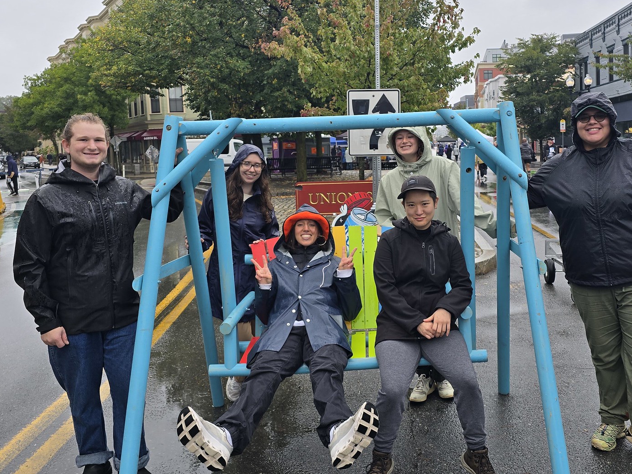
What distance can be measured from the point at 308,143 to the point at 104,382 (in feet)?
125

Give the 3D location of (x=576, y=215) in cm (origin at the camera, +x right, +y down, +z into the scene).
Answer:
(147, -12, 349)

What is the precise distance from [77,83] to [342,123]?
5311cm

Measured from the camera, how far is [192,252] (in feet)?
13.7

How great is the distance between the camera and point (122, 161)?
67548 millimetres

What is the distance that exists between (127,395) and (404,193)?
1913mm

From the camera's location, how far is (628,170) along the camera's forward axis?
3.41m

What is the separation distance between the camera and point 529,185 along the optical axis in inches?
146

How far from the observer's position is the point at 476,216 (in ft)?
14.3

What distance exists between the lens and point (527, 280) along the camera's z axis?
3232mm

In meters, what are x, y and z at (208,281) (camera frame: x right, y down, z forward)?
(-0.80, 0.33, 4.86)

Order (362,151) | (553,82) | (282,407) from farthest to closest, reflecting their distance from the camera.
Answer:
(553,82) → (362,151) → (282,407)

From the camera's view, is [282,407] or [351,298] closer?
[351,298]

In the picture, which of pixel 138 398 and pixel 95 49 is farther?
pixel 95 49

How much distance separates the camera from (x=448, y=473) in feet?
11.5

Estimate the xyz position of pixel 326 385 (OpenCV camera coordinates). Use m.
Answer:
(0.06, 0.78, 3.40)

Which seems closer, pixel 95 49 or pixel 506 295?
pixel 506 295

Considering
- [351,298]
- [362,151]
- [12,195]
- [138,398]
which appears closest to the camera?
[138,398]

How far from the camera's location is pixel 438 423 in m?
4.12

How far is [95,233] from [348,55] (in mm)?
9749

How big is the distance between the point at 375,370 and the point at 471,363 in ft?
5.78

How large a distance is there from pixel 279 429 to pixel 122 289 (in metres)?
1.46

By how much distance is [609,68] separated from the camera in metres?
25.1
